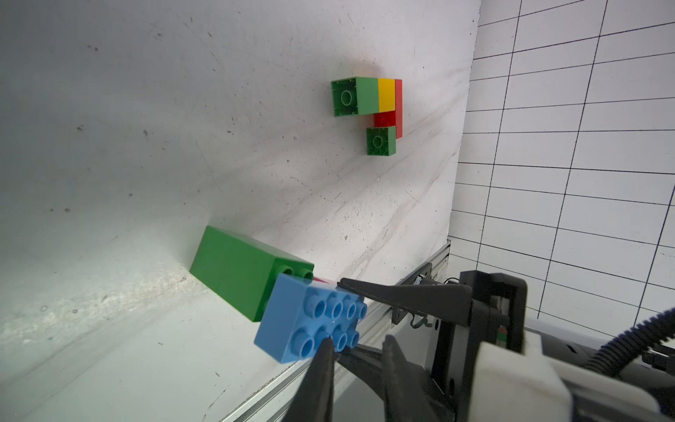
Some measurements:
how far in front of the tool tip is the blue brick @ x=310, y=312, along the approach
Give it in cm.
1.5 cm.
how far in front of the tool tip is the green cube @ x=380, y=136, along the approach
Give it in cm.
23.5 cm.
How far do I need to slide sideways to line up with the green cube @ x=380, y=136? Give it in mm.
From here, 39 mm to the right.
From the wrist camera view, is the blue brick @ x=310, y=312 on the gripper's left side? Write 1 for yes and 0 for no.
1
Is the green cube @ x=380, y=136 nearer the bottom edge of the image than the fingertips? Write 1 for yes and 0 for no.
0.
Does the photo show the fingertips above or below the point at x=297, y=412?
The fingertips appear above the point at x=297, y=412 in the photo.
